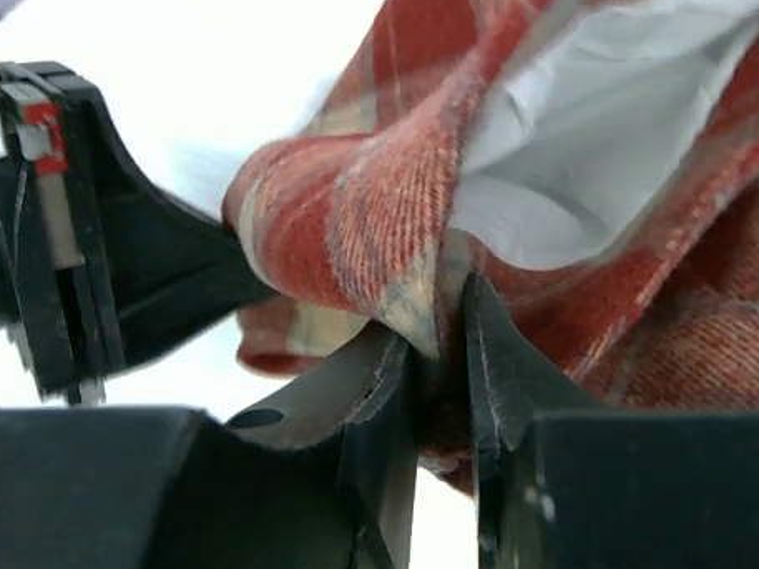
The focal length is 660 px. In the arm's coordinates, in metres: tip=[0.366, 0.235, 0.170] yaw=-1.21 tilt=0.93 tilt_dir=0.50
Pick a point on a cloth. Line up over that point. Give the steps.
Cloth: at (734, 287)
Going straight down, the gripper lands at: (515, 267)
Error right in the image ~ 0.070 m
Error up in the image ~ -0.001 m
Image right, in the arm's axes = (cos(yaw), sin(yaw)) = (cos(-1.21), sin(-1.21)) = (0.353, -0.936)
Image up, in the arm's axes = (-sin(yaw), cos(yaw)) = (0.936, 0.353)
Move = error right * image right + error up * image up = 0.070 * (0.353, -0.936) + (-0.001) * (0.936, 0.353) = (0.024, -0.066) m
Target = tip + move = (0.366, 0.235) + (0.024, -0.066) = (0.390, 0.169) m
Distance to move = sqrt(0.024**2 + (-0.066)**2) = 0.070 m
Lined up before the move (within 0.02 m)? 0.070 >= 0.02, so no
